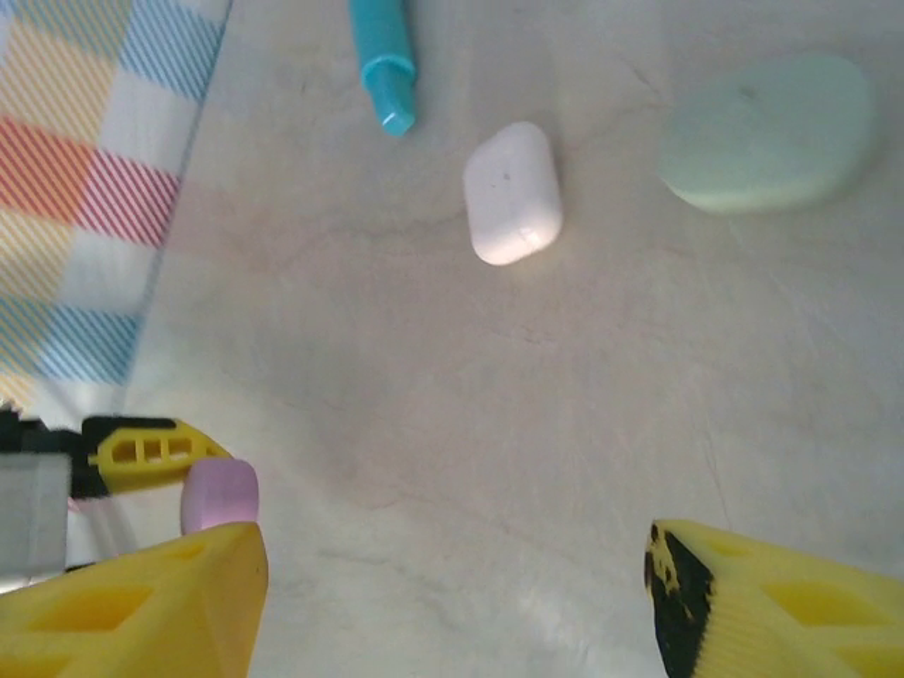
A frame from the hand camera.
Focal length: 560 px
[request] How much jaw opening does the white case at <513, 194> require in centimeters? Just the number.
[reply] 4.4
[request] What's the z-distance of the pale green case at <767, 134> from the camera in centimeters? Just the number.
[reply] 16.0
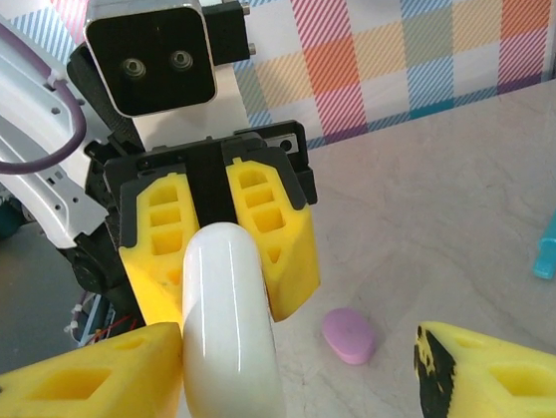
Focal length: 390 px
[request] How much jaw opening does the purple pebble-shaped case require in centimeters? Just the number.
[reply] 6.1
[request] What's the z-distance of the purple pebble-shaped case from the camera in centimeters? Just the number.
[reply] 38.6
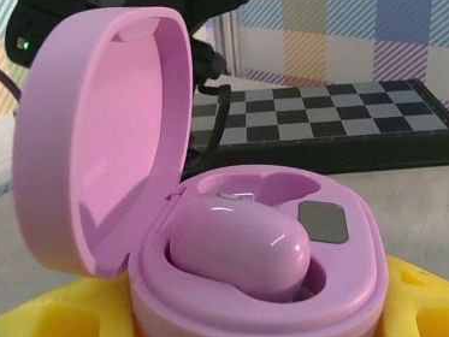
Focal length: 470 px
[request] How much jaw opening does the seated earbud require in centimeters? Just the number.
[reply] 1.3
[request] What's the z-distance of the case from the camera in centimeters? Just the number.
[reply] 6.7
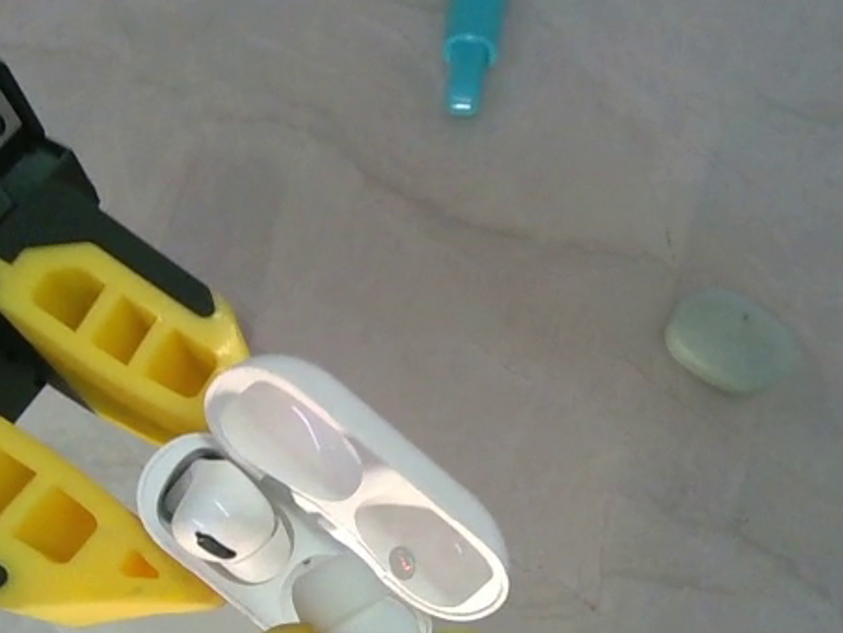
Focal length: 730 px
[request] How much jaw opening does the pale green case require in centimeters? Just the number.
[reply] 6.1
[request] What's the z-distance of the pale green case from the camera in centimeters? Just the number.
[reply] 35.5
